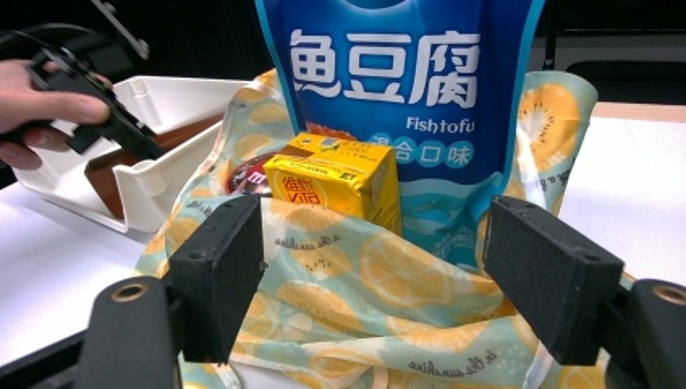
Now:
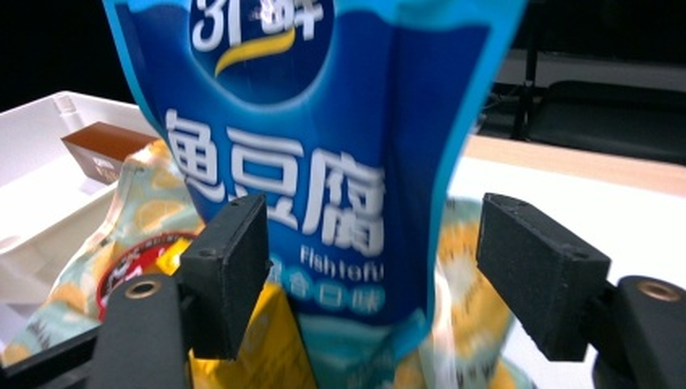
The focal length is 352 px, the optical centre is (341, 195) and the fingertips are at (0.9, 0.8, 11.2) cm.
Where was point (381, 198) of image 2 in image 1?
[477, 57]
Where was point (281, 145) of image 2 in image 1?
[393, 38]
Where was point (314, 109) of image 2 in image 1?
[422, 5]
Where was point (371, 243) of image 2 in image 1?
[468, 95]
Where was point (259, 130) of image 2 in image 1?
[375, 30]
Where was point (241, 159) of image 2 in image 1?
[358, 56]
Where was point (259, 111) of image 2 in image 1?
[376, 13]
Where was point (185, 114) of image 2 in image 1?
[309, 31]
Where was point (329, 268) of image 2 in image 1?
[432, 127]
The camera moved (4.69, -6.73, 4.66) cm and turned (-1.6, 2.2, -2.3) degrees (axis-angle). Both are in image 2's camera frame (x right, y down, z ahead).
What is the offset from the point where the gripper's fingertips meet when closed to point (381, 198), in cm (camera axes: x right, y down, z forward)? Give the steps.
In image 1: (477, 57)
Lens distortion: small
Corrected for the turn = (477, 57) rotated by (1.6, -2.2, 2.3) degrees = (469, 53)
Parallax in y = 53 - 198 = -145 px
Pixels from centre = 53 - 195 = -142 px
Depth = (focal length * move down - pixels from centre * move ahead) / parallax = (352 * (-6.73) - (-142) * 4.66) / (-145) = (-2368.96 - (-661.72)) / (-145) = -1707.24 / (-145) = 11.8 cm
Right of the camera = (x - centre x) * depth / focal length = (381 - 341) * 11.8 / 352 = 1.3 cm
Down from the camera = (y - centre y) * depth / focal length = (198 - 195) * 11.8 / 352 = 0.1 cm
From the fingertips = (right, down, depth) - fingertips = (1.3, 0.1, 11.8) - (0.9, 0.8, 11.2) = (0.4, -0.7, 0.6) cm
Would the fingertips close on that exact spot? maybe
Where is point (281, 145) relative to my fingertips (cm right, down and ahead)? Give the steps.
In image 1: (393, 38)
Lens distortion: small
Corrected for the turn = (393, 38) rotated by (1.6, -2.2, 2.3) degrees = (386, 29)
Parallax in y = 29 - 145 = -116 px
Pixels from centre = 29 - 195 = -166 px
Depth = (focal length * move down - pixels from centre * move ahead) / parallax = (352 * (-6.73) - (-166) * 4.66) / (-116) = (-2368.96 - (-773.56)) / (-116) = -1595.4 / (-116) = 13.8 cm
Right of the camera = (x - centre x) * depth / focal length = (281 - 341) * 13.8 / 352 = -2.4 cm
Down from the camera = (y - centre y) * depth / focal length = (145 - 195) * 13.8 / 352 = -2.0 cm
From the fingertips = (right, down, depth) - fingertips = (-2.4, -2.0, 13.8) - (0.9, 0.8, 11.2) = (-3.3, -2.8, 2.6) cm
Would the fingertips close on that exact spot? no
